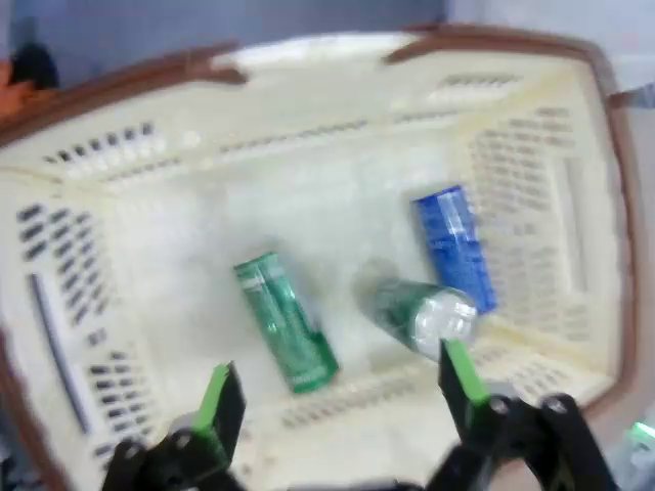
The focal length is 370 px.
viewer distance to the basket at x=123, y=206:
306 mm.
viewer distance to the point at x=401, y=455:
241 mm.
viewer distance to the green can at x=285, y=322:
309 mm.
viewer distance to the blue can at x=456, y=244:
325 mm.
viewer distance to the point at x=256, y=136:
268 mm.
viewer distance to the point at x=167, y=152:
244 mm.
